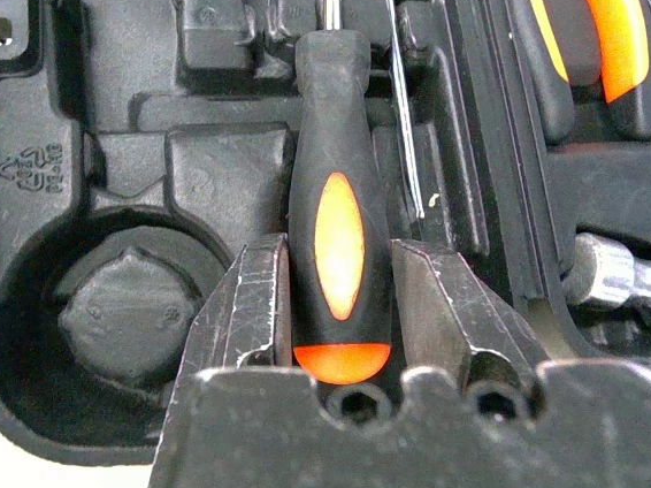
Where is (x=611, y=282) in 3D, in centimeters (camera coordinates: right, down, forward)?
(8.4, 1.1, 13.7)

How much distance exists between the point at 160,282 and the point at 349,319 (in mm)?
48

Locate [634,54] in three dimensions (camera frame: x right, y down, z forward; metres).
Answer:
(0.102, -0.063, 0.154)

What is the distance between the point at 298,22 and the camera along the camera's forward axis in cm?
13.0

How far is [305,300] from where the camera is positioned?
0.094 metres

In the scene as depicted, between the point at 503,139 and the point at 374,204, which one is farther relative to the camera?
the point at 503,139

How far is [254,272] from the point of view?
0.077 metres

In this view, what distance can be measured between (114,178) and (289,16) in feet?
0.219

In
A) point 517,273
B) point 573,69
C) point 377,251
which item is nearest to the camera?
point 377,251

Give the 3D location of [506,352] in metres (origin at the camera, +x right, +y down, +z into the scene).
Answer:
(0.024, 0.014, 0.061)

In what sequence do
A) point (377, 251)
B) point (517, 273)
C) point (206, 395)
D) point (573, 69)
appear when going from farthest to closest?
point (573, 69) → point (517, 273) → point (377, 251) → point (206, 395)

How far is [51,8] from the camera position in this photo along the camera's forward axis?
4.66 inches

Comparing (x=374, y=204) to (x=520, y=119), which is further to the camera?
(x=520, y=119)

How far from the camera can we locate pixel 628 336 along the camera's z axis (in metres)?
0.144

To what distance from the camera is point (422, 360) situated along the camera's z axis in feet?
0.259

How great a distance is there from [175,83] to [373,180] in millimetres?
70

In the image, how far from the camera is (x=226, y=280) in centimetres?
7.5

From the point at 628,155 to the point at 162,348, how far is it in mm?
147

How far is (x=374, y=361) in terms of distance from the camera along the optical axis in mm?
94

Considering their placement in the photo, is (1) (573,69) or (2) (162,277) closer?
(2) (162,277)

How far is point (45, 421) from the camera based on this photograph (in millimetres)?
95

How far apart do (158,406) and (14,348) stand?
0.034 metres

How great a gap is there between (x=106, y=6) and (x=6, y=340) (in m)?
0.098
